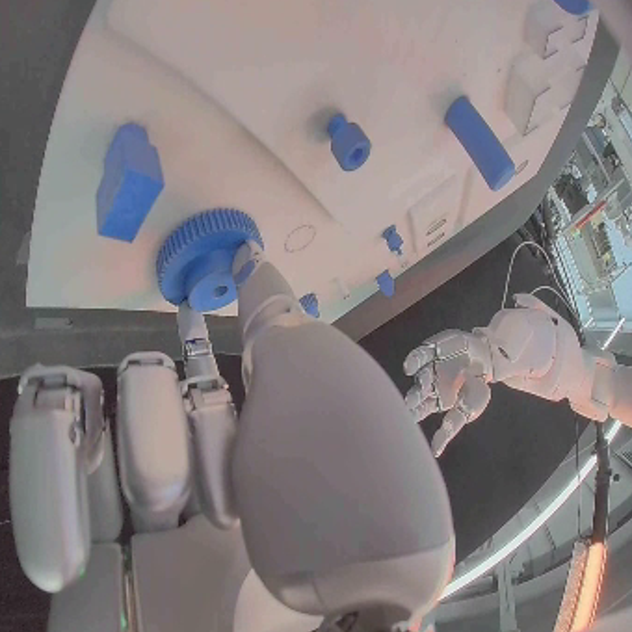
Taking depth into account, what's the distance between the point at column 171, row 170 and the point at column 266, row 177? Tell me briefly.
Best guess: 4.6 centimeters.
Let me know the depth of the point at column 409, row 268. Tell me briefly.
Somewhere near 38.5 centimeters.
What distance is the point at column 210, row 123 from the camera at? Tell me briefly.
It's about 7.7 centimeters away.
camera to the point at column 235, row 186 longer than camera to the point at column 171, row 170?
yes
